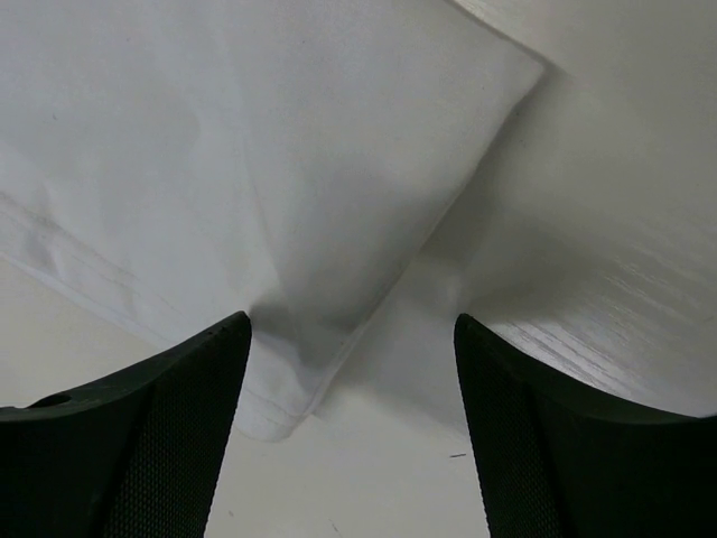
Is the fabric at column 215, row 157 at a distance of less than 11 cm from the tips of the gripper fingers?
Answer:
Yes.
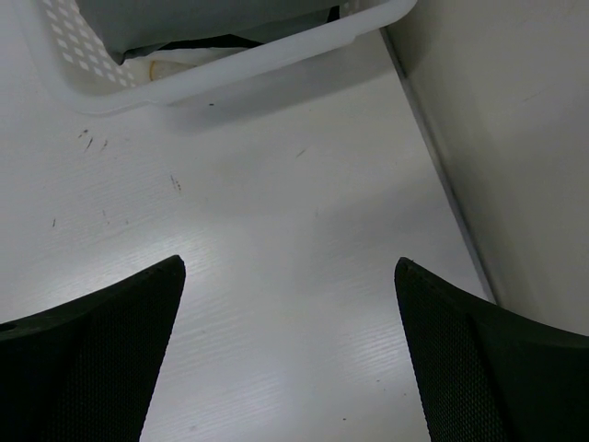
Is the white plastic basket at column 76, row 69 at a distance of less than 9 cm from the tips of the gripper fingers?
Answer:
No.
